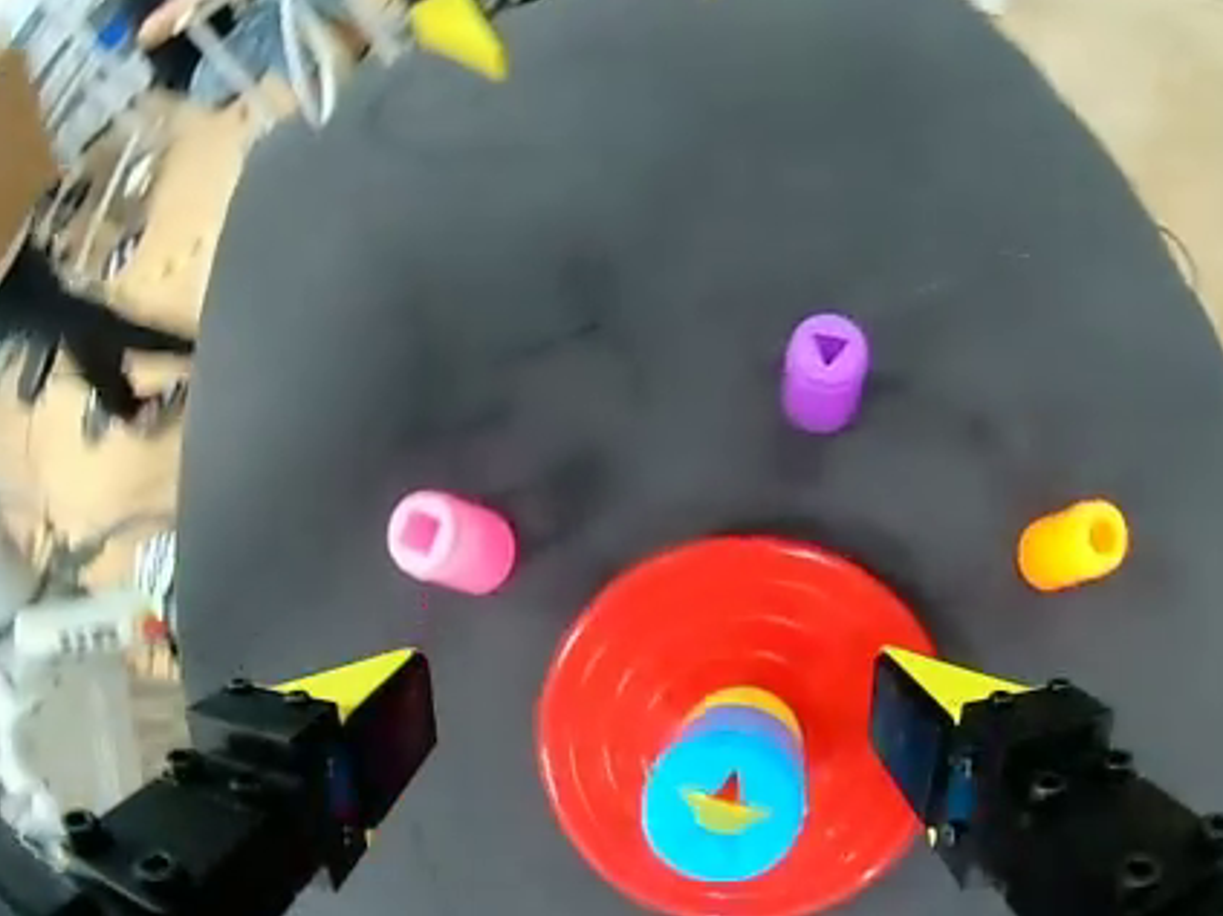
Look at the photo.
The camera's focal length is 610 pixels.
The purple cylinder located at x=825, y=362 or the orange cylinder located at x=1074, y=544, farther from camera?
The purple cylinder

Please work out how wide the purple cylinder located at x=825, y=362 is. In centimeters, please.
3.1 cm

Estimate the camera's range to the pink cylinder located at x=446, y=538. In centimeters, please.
23.1 cm

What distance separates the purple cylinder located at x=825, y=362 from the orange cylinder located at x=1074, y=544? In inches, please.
4.9 in

